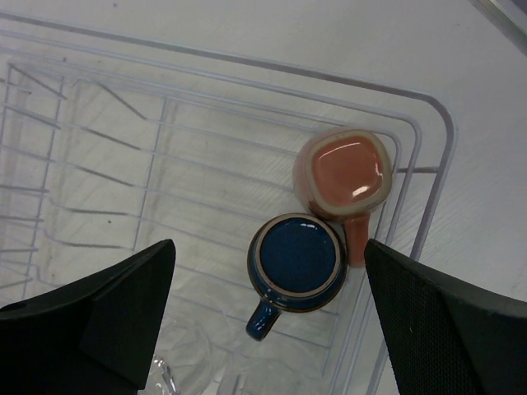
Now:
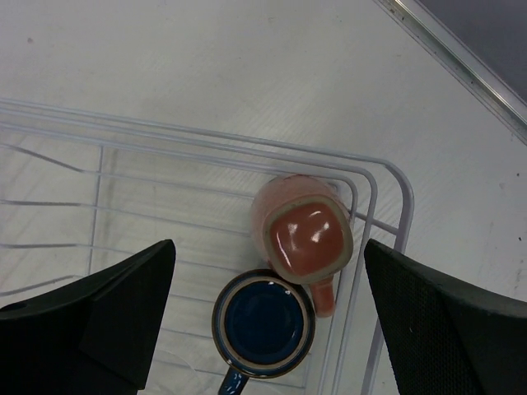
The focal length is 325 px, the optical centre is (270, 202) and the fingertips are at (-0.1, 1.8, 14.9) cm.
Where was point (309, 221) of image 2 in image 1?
[350, 152]
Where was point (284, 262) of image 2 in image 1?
[322, 192]
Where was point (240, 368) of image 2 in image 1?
[272, 298]
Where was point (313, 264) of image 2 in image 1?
[349, 196]
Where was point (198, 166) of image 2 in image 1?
[250, 123]
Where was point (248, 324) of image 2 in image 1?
[282, 256]
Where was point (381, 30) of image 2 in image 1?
out of view
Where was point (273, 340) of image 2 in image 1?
[305, 272]
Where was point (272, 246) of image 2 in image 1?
[311, 176]
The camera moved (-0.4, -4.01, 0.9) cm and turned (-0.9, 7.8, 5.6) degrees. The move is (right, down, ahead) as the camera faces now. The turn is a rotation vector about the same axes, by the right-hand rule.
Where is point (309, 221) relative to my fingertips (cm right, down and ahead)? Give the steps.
Same point in image 1: (350, 152)
Lens distortion: small
With the camera's turn undone = (350, 152) rotated by (0.9, -7.8, -5.6) degrees = (299, 143)
Shift in y = 143 - 221 = -78 px
Pixels from centre = 143 - 202 = -59 px
Depth = (focal length * move down - pixels from centre * move ahead) / shift = (325 * (-4.01) - (-59) * 0.9) / (-78) = (-1303.25 - (-53.1)) / (-78) = -1250.15 / (-78) = 16.0 cm
Right of the camera = (x - centre x) * depth / focal length = (309 - 270) * 16.0 / 325 = 1.9 cm
Down from the camera = (y - centre y) * depth / focal length = (221 - 202) * 16.0 / 325 = 0.9 cm
From the fingertips = (right, down, depth) - fingertips = (1.9, 0.9, 16.0) - (-0.1, 1.8, 14.9) = (2.0, -0.9, 1.1) cm
Is that point where the fingertips would close? maybe
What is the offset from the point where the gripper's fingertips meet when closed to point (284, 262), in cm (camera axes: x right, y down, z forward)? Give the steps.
Same point in image 1: (322, 192)
Lens distortion: small
With the camera's turn undone = (322, 192) rotated by (0.9, -7.8, -5.6) degrees = (276, 184)
Shift in y = 184 - 262 = -78 px
Pixels from centre = 184 - 202 = -18 px
Depth = (focal length * move down - pixels from centre * move ahead) / shift = (325 * (-4.01) - (-18) * 0.9) / (-78) = (-1303.25 - (-16.2)) / (-78) = -1287.05 / (-78) = 16.5 cm
Right of the camera = (x - centre x) * depth / focal length = (284 - 270) * 16.5 / 325 = 0.7 cm
Down from the camera = (y - centre y) * depth / focal length = (262 - 202) * 16.5 / 325 = 3.0 cm
From the fingertips = (right, down, depth) - fingertips = (0.7, 3.0, 16.5) - (-0.1, 1.8, 14.9) = (0.8, 1.2, 1.6) cm
Is that point where the fingertips would close? no
